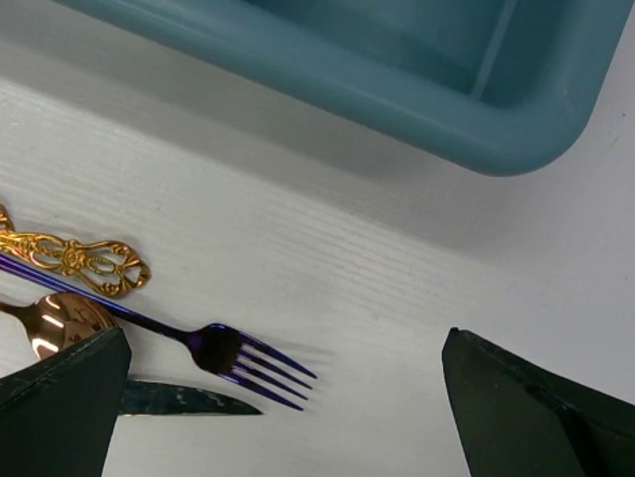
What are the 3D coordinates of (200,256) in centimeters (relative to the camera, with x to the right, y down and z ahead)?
(-5.4, 0.8, 24.5)

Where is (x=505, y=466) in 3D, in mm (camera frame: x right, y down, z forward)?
(38, 46, 106)

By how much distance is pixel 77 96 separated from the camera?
0.774 feet

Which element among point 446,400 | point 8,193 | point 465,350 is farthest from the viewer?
point 446,400

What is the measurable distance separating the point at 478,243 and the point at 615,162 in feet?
0.265

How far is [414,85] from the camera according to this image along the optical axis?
16.6cm

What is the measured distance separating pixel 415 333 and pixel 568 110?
0.127 meters

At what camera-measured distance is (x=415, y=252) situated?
26.0 cm

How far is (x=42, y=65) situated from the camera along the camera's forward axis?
0.766 ft

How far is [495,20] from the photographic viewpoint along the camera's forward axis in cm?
21.4

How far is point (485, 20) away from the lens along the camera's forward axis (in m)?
0.223

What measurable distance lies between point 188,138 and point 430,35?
0.398 feet

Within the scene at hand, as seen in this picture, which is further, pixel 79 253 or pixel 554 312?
pixel 554 312

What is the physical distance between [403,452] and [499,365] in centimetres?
16.9

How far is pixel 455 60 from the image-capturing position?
255 mm

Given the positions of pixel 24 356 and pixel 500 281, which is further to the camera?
pixel 500 281

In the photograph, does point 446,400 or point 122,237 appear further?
point 446,400

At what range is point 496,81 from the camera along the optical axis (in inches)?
7.83

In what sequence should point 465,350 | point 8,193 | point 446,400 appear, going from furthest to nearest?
1. point 446,400
2. point 8,193
3. point 465,350

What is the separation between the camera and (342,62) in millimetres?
162

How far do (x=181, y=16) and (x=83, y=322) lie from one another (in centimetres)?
13.3

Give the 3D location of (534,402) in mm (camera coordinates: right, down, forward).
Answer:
(38, 29, 94)

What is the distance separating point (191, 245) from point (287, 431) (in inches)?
3.95
